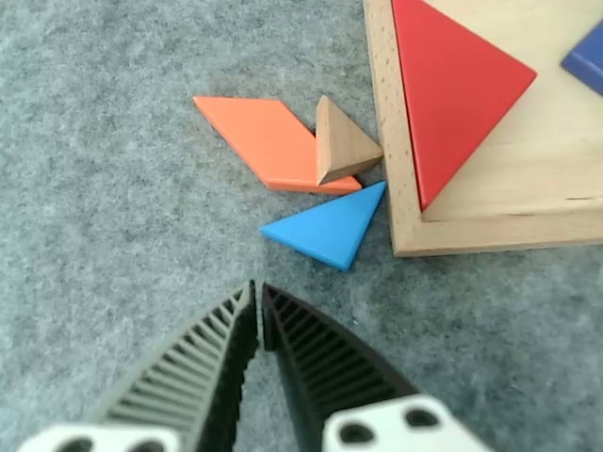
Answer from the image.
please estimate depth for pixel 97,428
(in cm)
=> About 7.2 centimetres
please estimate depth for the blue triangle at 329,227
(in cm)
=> About 14.8 centimetres
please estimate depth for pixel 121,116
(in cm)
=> About 17.7 centimetres
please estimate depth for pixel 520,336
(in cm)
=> About 14.2 centimetres
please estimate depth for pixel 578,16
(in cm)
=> About 16.9 centimetres
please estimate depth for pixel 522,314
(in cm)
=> About 14.4 centimetres
